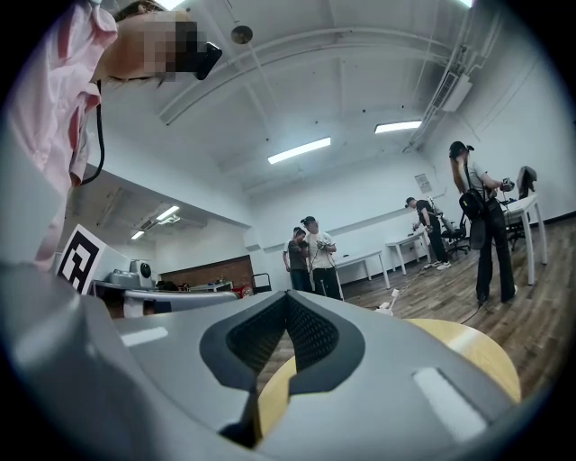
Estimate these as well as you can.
Give the depth of pixel x=216, y=197 relative to the camera. I need it in feet. 8.0 ft.
What distance separates pixel x=355, y=298 from the camera (feet)? 7.1 ft.
depth of pixel x=355, y=258
I need it in feet. 7.4 ft.
What distance separates pixel x=355, y=258 from pixel x=403, y=306 (feet)? 3.6 ft.
Pixel x=279, y=239 — depth (feet)? 11.7 ft.
Judging by depth only, is pixel x=403, y=306 nearer to the viewer than pixel x=376, y=149? (yes/no) Yes.
What depth does the camera see pixel x=341, y=287 at (feet)? 9.8 ft.
